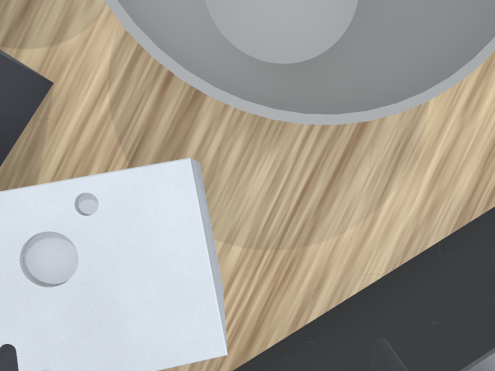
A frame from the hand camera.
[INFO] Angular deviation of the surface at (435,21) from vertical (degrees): 28 deg
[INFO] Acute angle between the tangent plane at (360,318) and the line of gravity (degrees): 0 deg
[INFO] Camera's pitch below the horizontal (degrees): 84 deg
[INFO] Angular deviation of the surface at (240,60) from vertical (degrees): 37 deg
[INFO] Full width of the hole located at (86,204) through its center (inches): 0.3 inches
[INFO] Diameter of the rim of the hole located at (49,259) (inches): 0.7 inches
